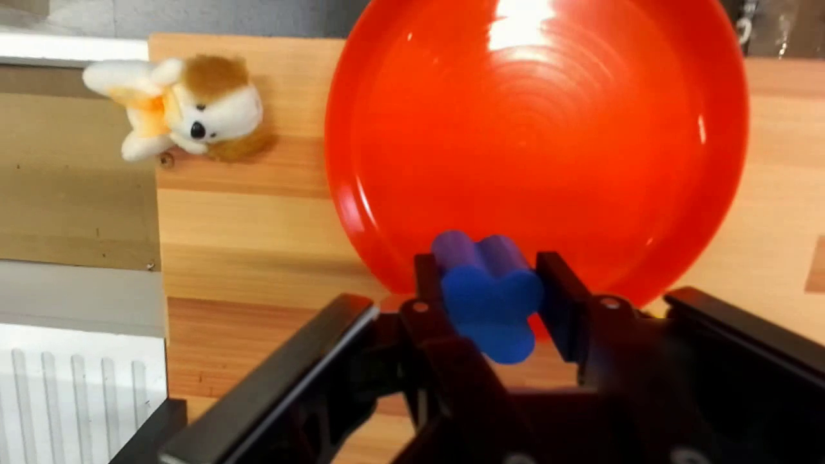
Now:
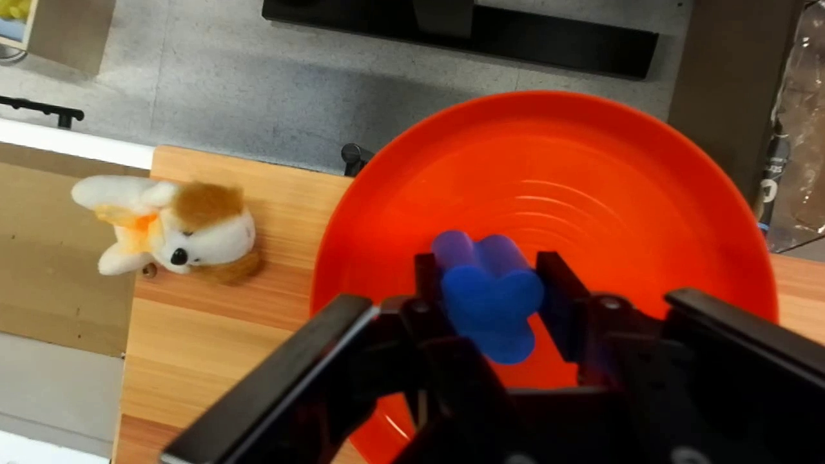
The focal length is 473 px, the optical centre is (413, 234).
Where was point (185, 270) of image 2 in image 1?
[203, 149]
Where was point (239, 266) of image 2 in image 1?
[253, 137]
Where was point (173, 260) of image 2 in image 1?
[192, 135]
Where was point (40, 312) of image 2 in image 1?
[61, 237]
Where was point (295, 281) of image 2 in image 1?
[308, 150]
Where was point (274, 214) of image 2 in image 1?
[277, 88]
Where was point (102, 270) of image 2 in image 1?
[126, 157]
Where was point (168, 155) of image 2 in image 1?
[162, 41]
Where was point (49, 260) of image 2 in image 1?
[59, 185]
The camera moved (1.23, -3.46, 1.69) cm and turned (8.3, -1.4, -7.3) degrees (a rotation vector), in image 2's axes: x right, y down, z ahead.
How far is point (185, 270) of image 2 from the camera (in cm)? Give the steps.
In image 1: (203, 149)
Lens distortion: small
Without the rotation = (203, 149) rotated by (-8.3, 1.4, 7.3) degrees = (228, 194)
Parallax in y = 194 − 270 = -76 px
Pixels from centre = 194 − 234 = -40 px
Depth = (focal length × move down − pixels from centre × move ahead) ÷ parallax = (473 × (-3.46) − (-40) × 1.69) ÷ (-76) = (-1636.58 − (-67.6)) ÷ (-76) = -1568.98 ÷ (-76) = 20.6 cm
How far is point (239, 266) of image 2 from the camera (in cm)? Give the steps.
In image 1: (253, 137)
Lens distortion: small
Without the rotation = (253, 137) rotated by (-8.3, 1.4, 7.3) degrees = (278, 189)
Parallax in y = 189 − 266 = -77 px
Pixels from centre = 189 − 234 = -45 px
Depth = (focal length × move down − pixels from centre × move ahead) ÷ parallax = (473 × (-3.46) − (-45) × 1.69) ÷ (-77) = (-1636.58 − (-76.05)) ÷ (-77) = -1560.53 ÷ (-77) = 20.3 cm
